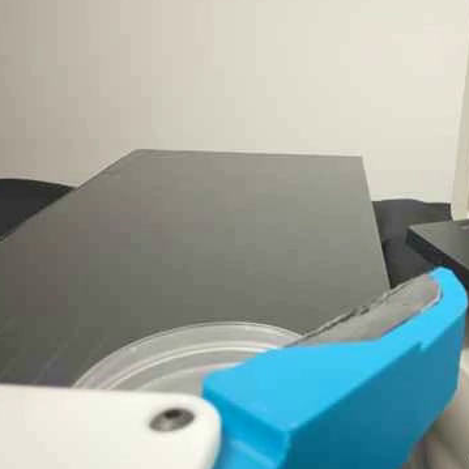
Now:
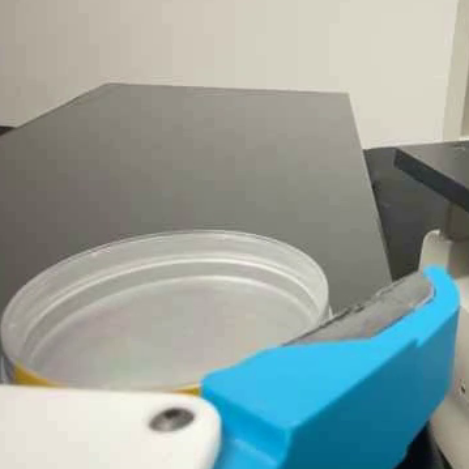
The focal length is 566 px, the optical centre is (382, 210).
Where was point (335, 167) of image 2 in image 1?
[350, 241]
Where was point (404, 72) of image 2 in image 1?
[415, 128]
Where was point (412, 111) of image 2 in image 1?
[422, 165]
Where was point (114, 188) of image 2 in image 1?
[149, 266]
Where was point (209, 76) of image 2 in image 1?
[229, 132]
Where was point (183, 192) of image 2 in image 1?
[212, 270]
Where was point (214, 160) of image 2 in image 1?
[239, 234]
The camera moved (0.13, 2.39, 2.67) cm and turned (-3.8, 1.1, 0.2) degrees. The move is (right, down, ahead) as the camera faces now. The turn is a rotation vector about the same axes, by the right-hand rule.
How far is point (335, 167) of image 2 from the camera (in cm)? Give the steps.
In image 1: (350, 241)
Lens distortion: small
Without the rotation = (350, 241) rotated by (3.8, -1.1, -0.2) degrees = (339, 204)
Disparity in y = 204 − 167 = 37 px
Pixels from centre = 204 − 210 = -6 px
Depth = (focal length × move down − pixels from centre × move ahead) ÷ disparity = (566 × 2.39 − (-6) × 2.67) ÷ 37 = (1352.74 − (-16.02)) ÷ 37 = 1368.76 ÷ 37 = 37.0 cm
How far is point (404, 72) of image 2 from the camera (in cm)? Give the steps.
In image 1: (415, 128)
Lens distortion: small
Without the rotation = (415, 128) rotated by (3.8, -1.1, -0.2) degrees = (404, 89)
Disparity in y = 89 − 72 = 17 px
Pixels from centre = 89 − 210 = -121 px
Depth = (focal length × move down − pixels from centre × move ahead) ÷ disparity = (566 × 2.39 − (-121) × 2.67) ÷ 17 = (1352.74 − (-323.07)) ÷ 17 = 1675.81 ÷ 17 = 98.6 cm
